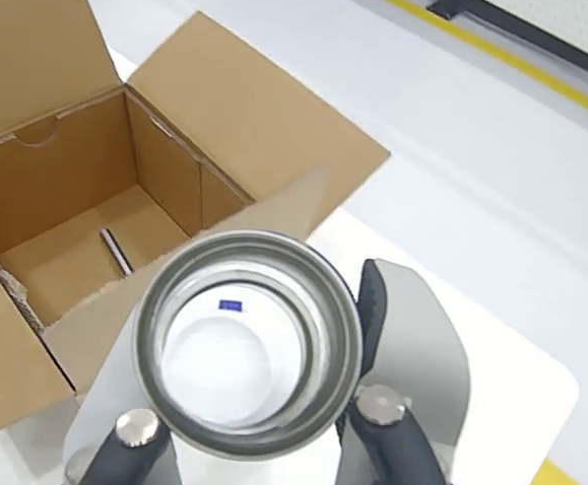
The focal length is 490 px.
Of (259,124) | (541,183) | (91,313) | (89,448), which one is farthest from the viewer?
(541,183)

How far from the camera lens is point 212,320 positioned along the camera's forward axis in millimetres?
101

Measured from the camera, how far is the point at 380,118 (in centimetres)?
189.9

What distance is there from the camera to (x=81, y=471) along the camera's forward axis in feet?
0.27

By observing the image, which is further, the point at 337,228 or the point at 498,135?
the point at 498,135

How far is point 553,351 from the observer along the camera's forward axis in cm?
136.8

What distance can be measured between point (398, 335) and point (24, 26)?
0.56m

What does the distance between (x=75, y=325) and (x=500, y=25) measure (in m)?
2.57

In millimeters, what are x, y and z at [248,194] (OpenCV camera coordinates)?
(-48, -41, 491)

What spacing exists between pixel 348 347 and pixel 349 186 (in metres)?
0.38

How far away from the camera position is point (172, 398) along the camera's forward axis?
9.3cm

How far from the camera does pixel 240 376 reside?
9.7 centimetres

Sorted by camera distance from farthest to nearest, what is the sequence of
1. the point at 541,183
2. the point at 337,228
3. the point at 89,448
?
1. the point at 541,183
2. the point at 337,228
3. the point at 89,448

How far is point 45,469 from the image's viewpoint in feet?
1.52

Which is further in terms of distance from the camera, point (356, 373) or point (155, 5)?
point (155, 5)

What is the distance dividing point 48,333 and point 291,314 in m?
0.24

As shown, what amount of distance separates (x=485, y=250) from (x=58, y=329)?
4.852ft

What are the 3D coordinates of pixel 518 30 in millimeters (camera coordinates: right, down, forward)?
(1036, -963, 2332)

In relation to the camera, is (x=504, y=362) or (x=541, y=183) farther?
(x=541, y=183)

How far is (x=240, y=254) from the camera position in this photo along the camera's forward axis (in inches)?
4.04

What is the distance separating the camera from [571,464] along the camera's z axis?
1174 millimetres

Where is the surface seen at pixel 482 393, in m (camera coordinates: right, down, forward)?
(0.219, 0.182, 0.566)

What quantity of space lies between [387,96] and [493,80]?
523 millimetres
